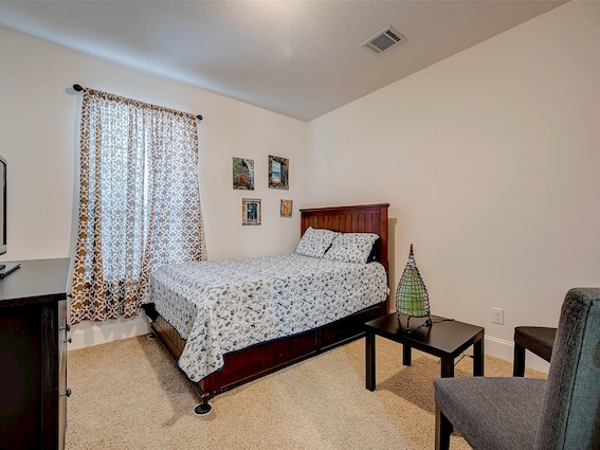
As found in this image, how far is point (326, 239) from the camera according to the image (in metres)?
3.38

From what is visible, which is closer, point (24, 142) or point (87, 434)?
point (87, 434)

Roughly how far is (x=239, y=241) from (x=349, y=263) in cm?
142

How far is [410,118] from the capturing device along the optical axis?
9.82 ft

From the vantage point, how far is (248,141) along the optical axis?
11.9ft

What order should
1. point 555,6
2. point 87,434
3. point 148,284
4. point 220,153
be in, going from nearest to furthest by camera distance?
point 87,434 → point 555,6 → point 148,284 → point 220,153

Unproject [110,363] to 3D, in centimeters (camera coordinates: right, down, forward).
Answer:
(-151, 111, 225)

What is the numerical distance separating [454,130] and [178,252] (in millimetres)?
2971

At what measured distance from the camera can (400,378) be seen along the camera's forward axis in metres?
2.05

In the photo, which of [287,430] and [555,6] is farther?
[555,6]

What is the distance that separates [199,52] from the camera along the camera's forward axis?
98.6 inches

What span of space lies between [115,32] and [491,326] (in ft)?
12.8

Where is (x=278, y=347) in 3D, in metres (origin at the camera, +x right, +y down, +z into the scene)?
(-0.16, 0.91, 2.12)

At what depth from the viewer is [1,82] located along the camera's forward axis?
2209mm

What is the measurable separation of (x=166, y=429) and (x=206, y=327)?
55 centimetres

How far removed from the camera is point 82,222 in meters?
2.46

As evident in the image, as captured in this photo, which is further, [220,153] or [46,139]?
[220,153]

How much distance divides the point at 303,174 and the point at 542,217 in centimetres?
280

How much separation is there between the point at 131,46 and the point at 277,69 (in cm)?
128

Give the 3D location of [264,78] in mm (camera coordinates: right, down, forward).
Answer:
(-380, -1531, 2982)

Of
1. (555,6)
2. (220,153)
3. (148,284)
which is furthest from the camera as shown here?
(220,153)

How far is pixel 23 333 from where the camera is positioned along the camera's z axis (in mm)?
835

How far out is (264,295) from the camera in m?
2.03
